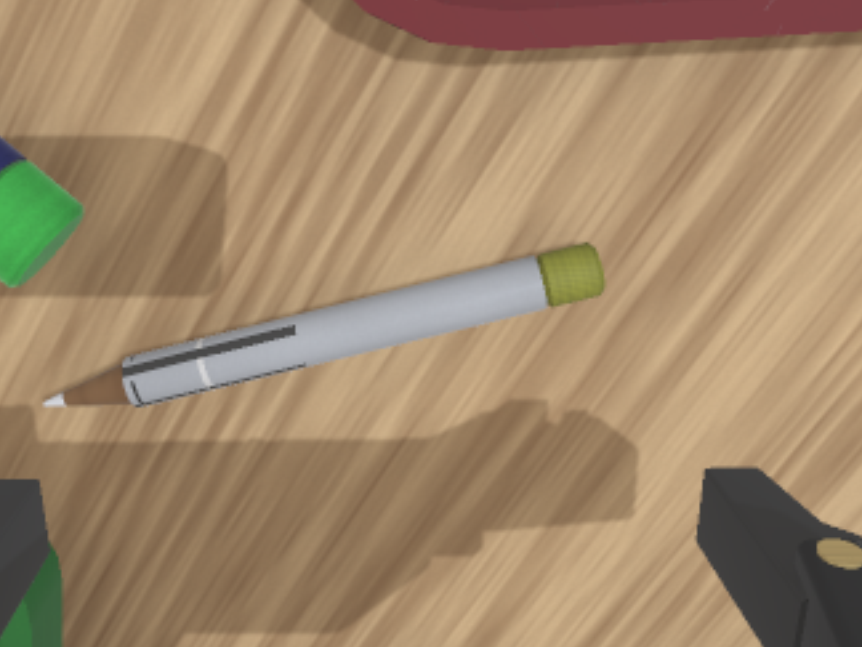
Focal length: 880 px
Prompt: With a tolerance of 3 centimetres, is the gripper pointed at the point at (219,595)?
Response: No.

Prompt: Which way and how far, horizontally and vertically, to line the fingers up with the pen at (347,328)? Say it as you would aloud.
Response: Zero centimetres to the left, then one centimetre up.

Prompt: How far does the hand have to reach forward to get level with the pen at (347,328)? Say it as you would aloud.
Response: Four centimetres.

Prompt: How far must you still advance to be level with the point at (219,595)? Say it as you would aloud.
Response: Five centimetres.

